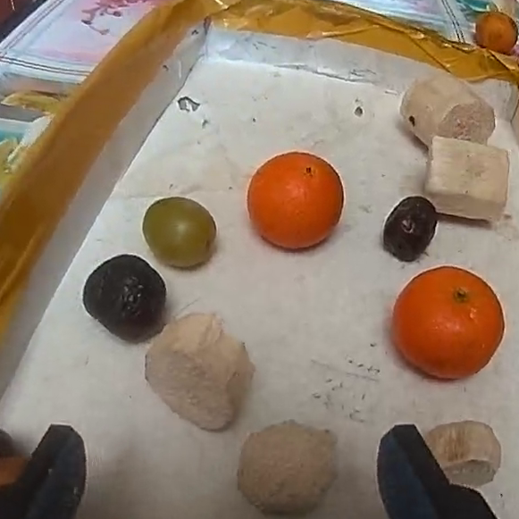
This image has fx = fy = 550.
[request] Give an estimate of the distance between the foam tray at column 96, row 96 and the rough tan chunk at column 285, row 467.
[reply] Approximately 14.4 cm
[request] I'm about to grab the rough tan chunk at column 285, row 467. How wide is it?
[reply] Approximately 2.6 cm
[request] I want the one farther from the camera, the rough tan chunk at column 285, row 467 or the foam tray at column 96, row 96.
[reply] The foam tray
